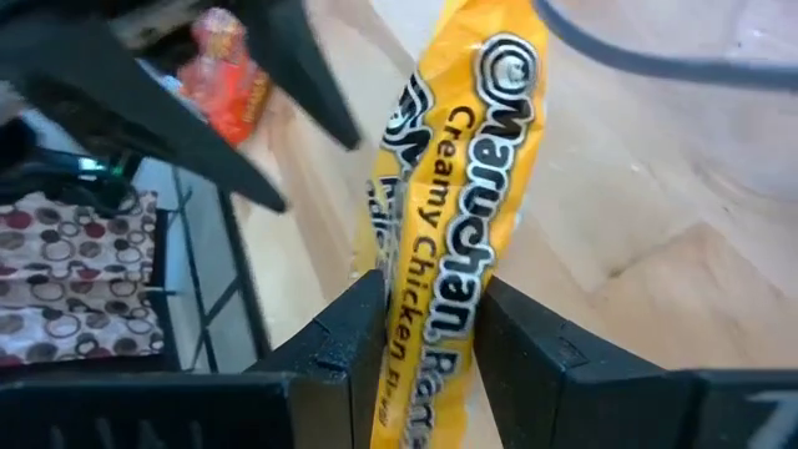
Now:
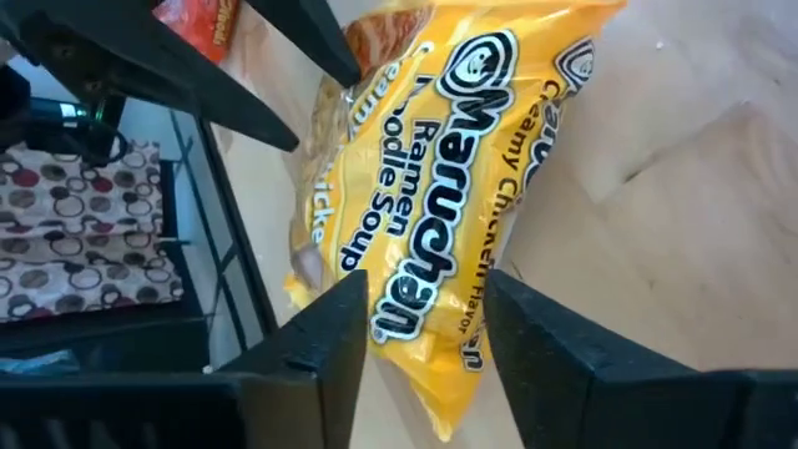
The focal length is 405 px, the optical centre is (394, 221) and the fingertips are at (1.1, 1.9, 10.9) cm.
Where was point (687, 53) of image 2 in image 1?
[656, 175]
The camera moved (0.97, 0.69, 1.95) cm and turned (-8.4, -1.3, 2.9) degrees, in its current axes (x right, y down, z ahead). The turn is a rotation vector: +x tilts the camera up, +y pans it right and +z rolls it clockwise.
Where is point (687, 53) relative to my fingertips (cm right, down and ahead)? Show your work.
In image 1: (656, 175)
Lens distortion: small
With the camera's turn undone = (656, 175) rotated by (8.4, 1.3, -2.9) degrees = (673, 98)
Disparity in y = 98 − 53 = 45 px
Pixels from centre = 98 − 221 = -123 px
Depth = (focal length × move down − pixels from centre × move ahead) / disparity = (405 × 0.69 − (-123) × 1.95) / 45 = (279.45 − (-239.85)) / 45 = 519.3 / 45 = 11.5 cm
Right of the camera ≈ 8.5 cm
Down from the camera ≈ -4.9 cm
From the fingertips = (right, down, depth) − fingertips = (8.5, -4.9, 11.5) − (1.1, 1.9, 10.9) = (7.4, -6.8, 0.6) cm
Would the fingertips close on that exact spot? no
